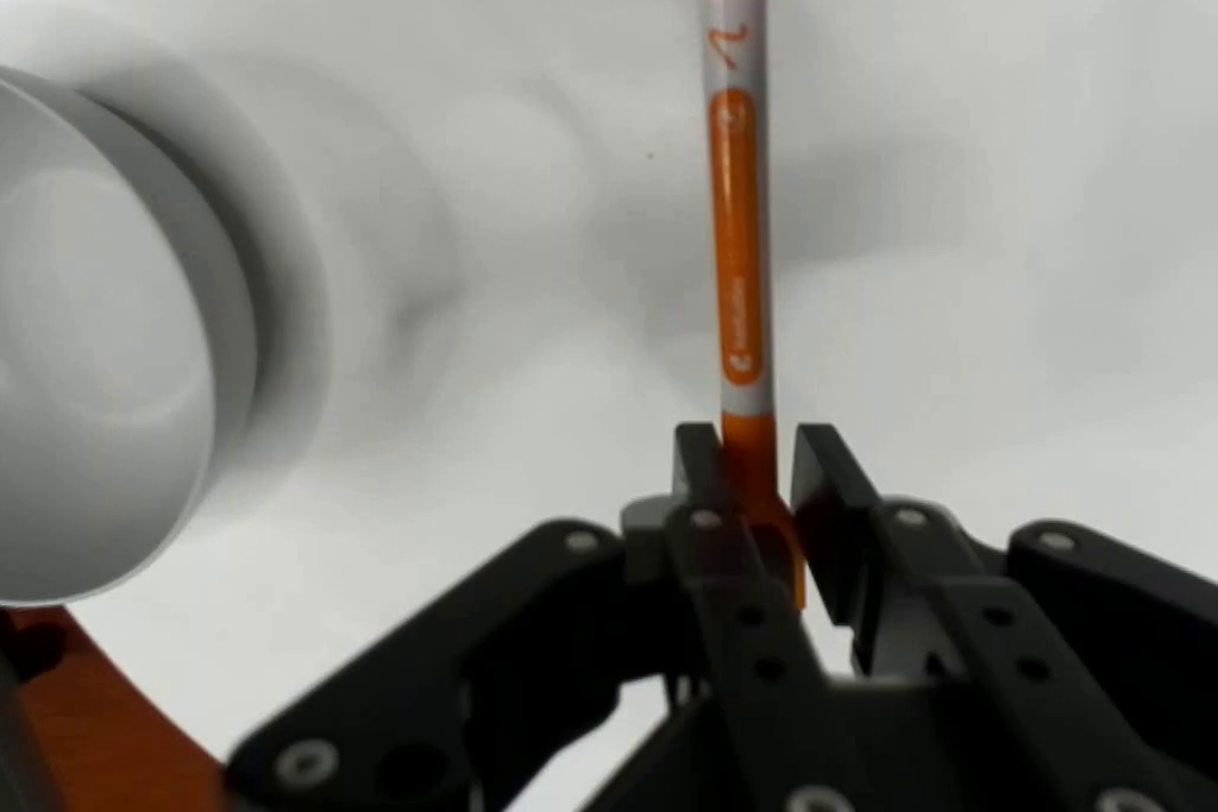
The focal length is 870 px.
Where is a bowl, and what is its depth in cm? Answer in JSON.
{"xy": [42, 326], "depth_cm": 31.6}
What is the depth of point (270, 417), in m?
0.318
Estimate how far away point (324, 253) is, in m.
0.293
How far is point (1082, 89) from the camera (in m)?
0.240
